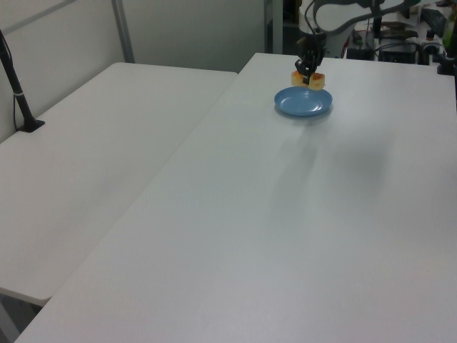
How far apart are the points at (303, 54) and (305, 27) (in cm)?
9.2
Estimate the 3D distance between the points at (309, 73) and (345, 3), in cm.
32.5
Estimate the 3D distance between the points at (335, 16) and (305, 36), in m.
0.20
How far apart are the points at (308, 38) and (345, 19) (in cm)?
19.7
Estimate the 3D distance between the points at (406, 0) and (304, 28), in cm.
31.5
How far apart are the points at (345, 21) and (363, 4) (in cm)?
5.5
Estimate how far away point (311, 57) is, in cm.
129.2
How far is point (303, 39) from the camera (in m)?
1.25
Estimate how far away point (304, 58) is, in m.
1.28
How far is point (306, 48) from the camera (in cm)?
126.3
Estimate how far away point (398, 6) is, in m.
0.98
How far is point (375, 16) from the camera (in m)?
1.01
